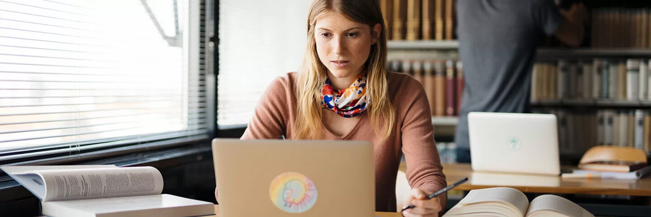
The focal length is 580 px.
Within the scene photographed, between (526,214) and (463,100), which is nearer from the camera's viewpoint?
(526,214)

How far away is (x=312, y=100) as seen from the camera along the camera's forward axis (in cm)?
167

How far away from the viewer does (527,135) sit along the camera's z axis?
219cm

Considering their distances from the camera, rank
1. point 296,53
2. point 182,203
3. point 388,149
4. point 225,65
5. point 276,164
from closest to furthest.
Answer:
point 276,164 → point 182,203 → point 388,149 → point 225,65 → point 296,53

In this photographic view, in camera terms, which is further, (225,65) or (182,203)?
(225,65)

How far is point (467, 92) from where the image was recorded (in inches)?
119

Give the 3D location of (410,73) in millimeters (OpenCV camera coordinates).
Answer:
(505, -209, 3439)

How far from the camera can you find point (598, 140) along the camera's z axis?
3.29 meters

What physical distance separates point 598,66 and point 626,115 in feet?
1.03

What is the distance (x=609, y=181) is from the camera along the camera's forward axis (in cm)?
220

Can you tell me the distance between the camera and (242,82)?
283 centimetres

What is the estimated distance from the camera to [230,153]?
1052mm

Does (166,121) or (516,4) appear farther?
(516,4)

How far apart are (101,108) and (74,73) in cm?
20

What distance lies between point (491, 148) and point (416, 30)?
1242mm

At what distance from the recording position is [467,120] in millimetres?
2971

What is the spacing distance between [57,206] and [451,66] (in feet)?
8.25

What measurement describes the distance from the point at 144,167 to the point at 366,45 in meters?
0.67

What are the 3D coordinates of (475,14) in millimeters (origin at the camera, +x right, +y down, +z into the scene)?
(757, -474, 2918)

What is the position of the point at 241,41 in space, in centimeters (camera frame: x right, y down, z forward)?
(-41, -32, 278)

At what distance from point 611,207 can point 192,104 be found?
1.75m

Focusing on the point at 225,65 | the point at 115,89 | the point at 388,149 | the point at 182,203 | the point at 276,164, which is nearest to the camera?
the point at 276,164

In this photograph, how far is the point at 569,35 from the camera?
3.00 meters
